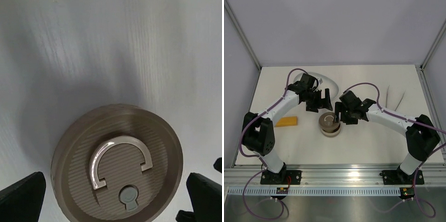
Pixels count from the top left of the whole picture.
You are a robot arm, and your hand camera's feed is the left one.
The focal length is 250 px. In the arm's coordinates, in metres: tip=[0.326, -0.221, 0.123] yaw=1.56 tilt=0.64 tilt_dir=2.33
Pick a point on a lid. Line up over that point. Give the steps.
Lid: pixel (115, 176)
Where the gripper would land: (87, 146)
Error right in the image ≈ 0.020 m
Error up in the image ≈ -0.029 m
Image right, in the arm's axes = (cos(yaw), sin(yaw)) = (cos(1.56), sin(1.56)) = (0.011, 1.000)
Image up, in the arm's axes = (-sin(yaw), cos(yaw)) = (-1.000, 0.011)
Move = error right * image right + error up * image up = 0.020 * (0.011, 1.000) + (-0.029) * (-1.000, 0.011) = (0.029, 0.020) m
Target = tip + move = (0.326, -0.221) + (0.029, 0.020) = (0.355, -0.201) m
Distance to move = sqrt(0.029^2 + 0.020^2) = 0.035 m
Lined up before moving (within 0.02 m)? 0.035 >= 0.02, so no
